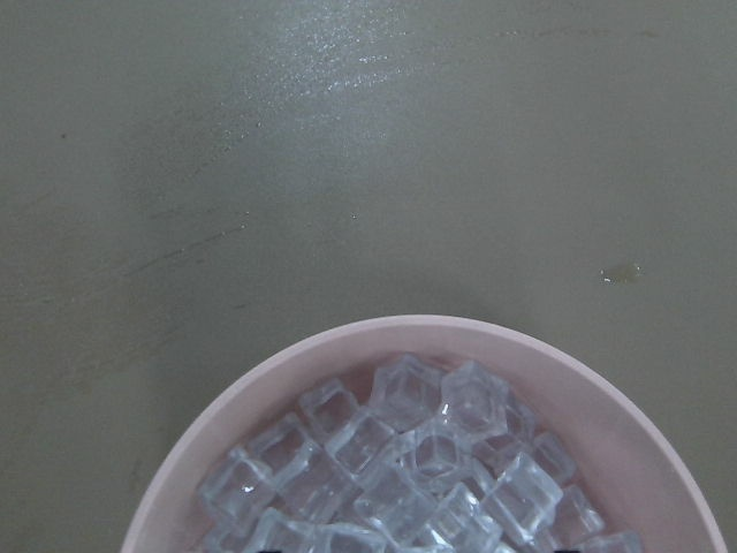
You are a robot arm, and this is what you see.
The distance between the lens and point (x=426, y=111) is 0.315 meters.
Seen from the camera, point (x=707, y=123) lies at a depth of 0.317 meters.
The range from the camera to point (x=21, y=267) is 0.288 meters.
